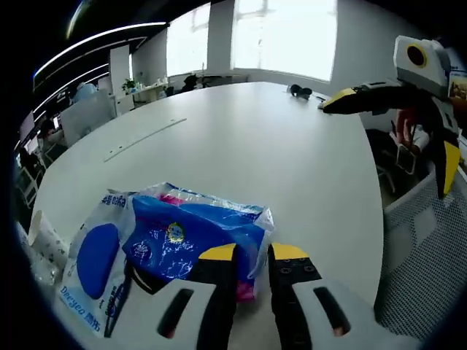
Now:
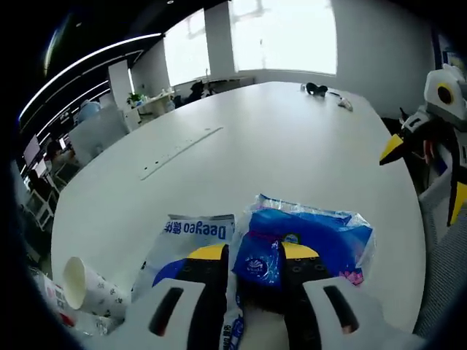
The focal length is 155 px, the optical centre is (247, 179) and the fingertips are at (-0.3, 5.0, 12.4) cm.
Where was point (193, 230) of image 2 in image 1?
[116, 202]
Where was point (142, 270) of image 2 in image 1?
[80, 230]
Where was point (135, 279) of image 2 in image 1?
[74, 236]
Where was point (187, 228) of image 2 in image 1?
[114, 200]
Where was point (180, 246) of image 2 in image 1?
[107, 215]
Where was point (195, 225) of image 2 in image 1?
[118, 198]
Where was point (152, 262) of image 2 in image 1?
[88, 225]
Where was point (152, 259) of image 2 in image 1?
[88, 222]
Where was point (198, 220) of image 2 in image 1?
[121, 194]
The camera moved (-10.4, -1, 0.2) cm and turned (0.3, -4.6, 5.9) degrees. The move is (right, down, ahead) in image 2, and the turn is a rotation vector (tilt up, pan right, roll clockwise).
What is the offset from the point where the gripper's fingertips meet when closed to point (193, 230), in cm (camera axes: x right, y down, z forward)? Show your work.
Same point in image 1: (116, 202)
Lens distortion: too large to triangulate
Depth: about 17.4 cm
Right of the camera: about -6.7 cm
Down from the camera: about 6.2 cm
Offset = (right, down, depth) - fingertips = (-6.7, 6.2, 17.4) - (-0.3, 5.0, 12.4) = (-6.4, 1.2, 5.0) cm
Is that point where the fingertips would close? no
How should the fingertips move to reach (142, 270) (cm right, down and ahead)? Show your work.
Same point in image 1: (80, 230)
Lens distortion: too large to triangulate
Depth: about 13.2 cm
Right of the camera: about -12.9 cm
Down from the camera: about 11.3 cm
Offset = (right, down, depth) - fingertips = (-12.9, 11.3, 13.2) - (-0.3, 5.0, 12.4) = (-12.6, 6.3, 0.8) cm
Is that point where the fingertips would close? no
